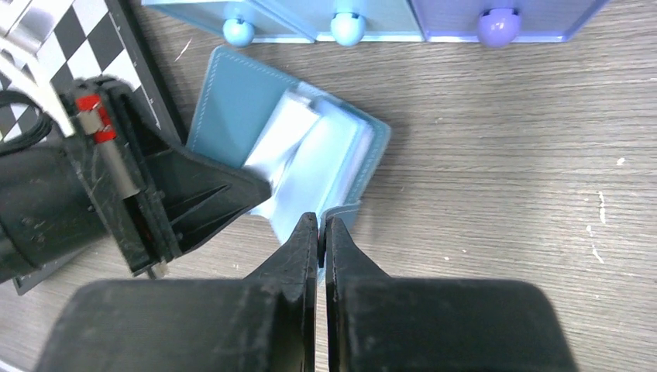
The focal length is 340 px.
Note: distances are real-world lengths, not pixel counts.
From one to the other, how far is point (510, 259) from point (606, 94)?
0.100m

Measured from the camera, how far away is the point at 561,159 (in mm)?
180

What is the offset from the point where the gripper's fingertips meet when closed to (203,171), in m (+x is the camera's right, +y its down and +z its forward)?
(-0.070, -0.026, 0.043)

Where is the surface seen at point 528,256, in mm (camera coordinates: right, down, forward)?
(114, 40, 191)

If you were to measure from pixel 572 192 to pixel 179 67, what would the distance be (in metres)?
0.297

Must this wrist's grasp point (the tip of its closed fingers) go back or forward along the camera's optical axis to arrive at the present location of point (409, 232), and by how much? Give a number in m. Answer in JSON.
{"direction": "forward", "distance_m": 0.068}

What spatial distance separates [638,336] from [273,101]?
0.803 ft

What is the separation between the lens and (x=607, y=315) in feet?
0.587

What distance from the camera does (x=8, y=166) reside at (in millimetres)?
142

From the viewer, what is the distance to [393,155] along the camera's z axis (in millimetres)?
217

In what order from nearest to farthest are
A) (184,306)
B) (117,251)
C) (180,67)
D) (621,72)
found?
(184,306)
(621,72)
(180,67)
(117,251)

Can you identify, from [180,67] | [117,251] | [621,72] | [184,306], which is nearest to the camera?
[184,306]

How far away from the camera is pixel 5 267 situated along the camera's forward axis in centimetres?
14.2

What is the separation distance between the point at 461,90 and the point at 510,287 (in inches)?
7.34

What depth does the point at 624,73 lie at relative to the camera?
0.167m

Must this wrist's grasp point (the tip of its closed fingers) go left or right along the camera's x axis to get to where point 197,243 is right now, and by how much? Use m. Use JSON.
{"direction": "left", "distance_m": 0.077}

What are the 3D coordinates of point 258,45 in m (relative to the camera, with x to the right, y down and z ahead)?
(-0.054, -0.106, 0.249)

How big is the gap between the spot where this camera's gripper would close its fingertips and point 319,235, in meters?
0.029

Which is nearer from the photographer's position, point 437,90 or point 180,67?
point 437,90

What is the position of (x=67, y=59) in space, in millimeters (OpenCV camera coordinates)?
(-242, -118, 306)

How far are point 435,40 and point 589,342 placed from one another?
0.631 feet

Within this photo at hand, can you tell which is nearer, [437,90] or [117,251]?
[437,90]

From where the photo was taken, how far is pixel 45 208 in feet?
0.475

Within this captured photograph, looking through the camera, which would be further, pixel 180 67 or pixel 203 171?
pixel 180 67

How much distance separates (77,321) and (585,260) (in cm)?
22.3

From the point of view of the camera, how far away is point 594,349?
183 millimetres

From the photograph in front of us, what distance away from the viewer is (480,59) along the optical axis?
7.54 inches
